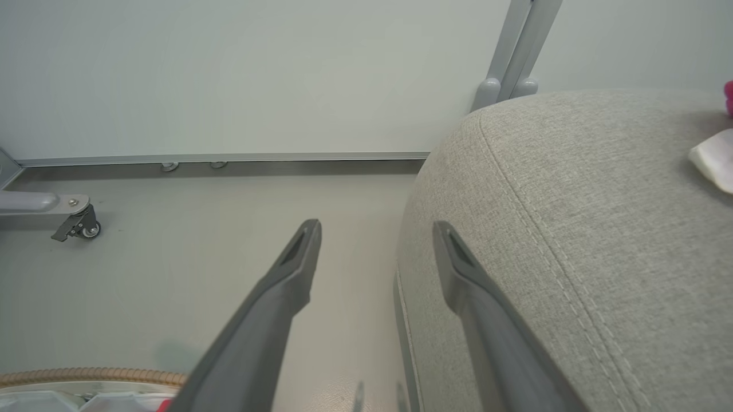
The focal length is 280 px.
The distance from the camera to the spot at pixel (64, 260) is 47.6 centimetres.
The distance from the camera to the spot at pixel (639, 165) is 15.4 centimetres.
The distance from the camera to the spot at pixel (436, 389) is 21.1 centimetres.
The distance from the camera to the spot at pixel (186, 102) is 47.1 centimetres.
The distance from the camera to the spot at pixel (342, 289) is 45.9 centimetres.
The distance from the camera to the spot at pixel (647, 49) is 43.9 centimetres.
